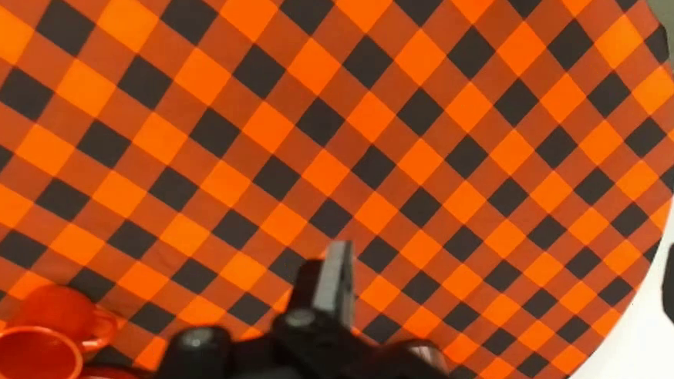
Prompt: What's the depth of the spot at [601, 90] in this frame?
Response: approximately 59.5 centimetres

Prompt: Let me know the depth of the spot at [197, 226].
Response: approximately 64.2 centimetres

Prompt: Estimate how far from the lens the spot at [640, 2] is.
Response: approximately 55.4 centimetres

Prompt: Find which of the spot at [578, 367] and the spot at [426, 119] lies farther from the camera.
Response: the spot at [578, 367]

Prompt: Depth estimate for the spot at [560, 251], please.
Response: approximately 69.3 centimetres

